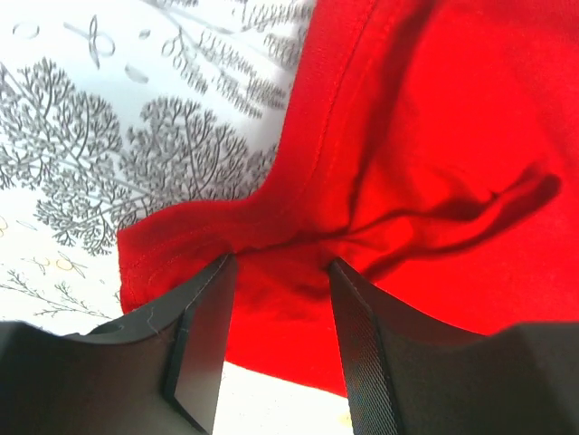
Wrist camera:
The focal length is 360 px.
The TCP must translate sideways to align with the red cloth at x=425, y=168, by 1.9 inches to the right.
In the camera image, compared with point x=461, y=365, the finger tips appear higher.
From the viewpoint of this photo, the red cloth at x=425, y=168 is 4.6 inches away.
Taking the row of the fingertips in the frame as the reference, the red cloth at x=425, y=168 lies above it.
